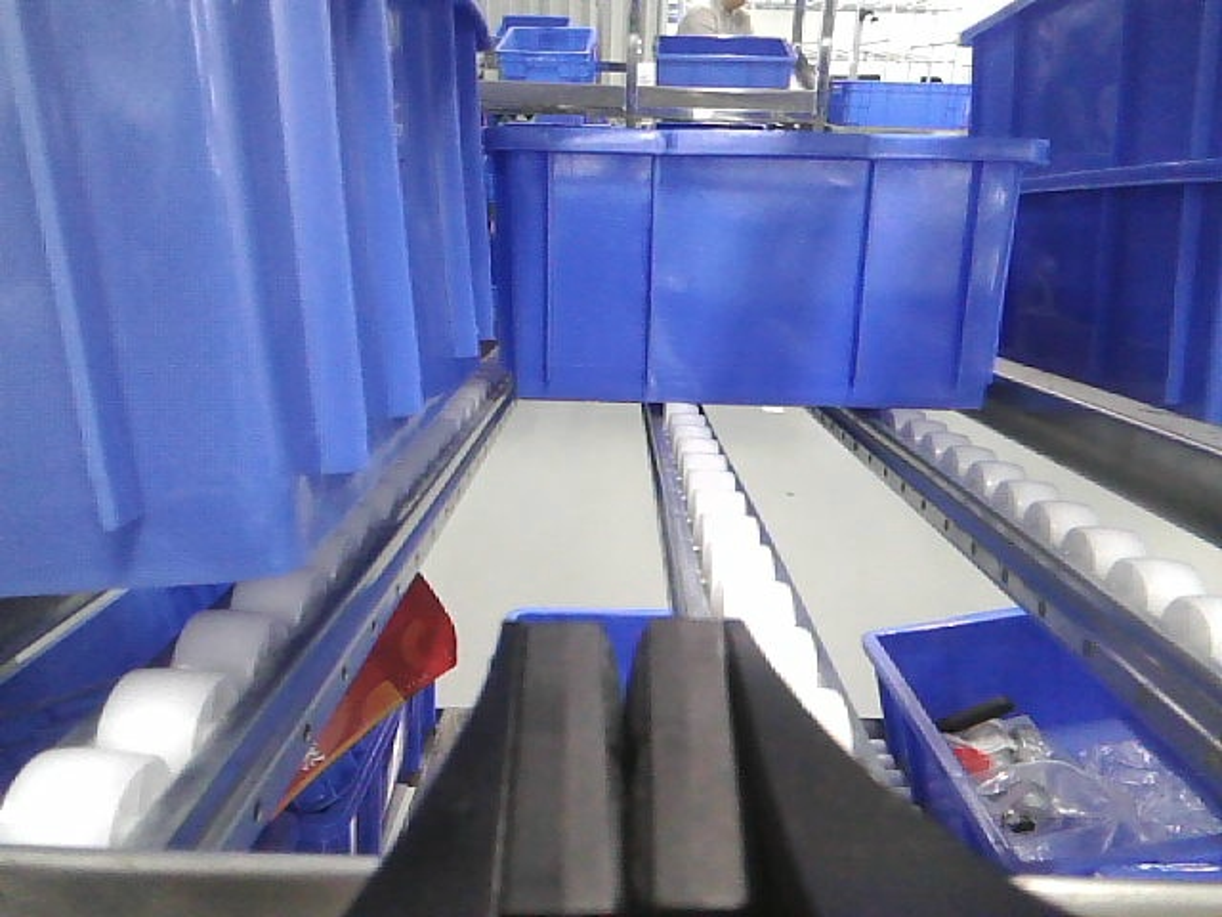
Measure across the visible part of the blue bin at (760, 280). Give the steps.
True span ≈ 17.0 cm
Edge pixels: (757, 402), (764, 133)
Span in the image = √((764 - 757)² + (402 - 133)²) = 269 px
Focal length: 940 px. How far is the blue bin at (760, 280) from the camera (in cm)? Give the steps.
Depth = focal length × true span / span in the image = 940 × 17.0 / 269 = 59.4 cm
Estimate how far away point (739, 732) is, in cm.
8.8
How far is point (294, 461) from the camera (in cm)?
24.9
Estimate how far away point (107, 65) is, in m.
0.207
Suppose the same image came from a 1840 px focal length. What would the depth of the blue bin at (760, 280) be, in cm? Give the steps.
Depth = focal length × true span / span in the image = 1840 × 17.0 / 269 = 116.3 cm
